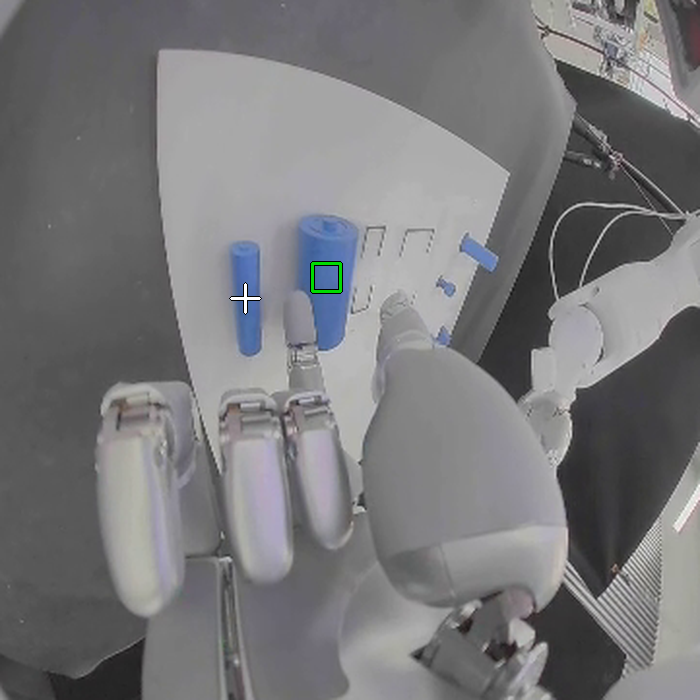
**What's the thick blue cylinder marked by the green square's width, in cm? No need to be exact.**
3 cm

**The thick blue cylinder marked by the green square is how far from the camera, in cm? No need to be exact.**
13 cm

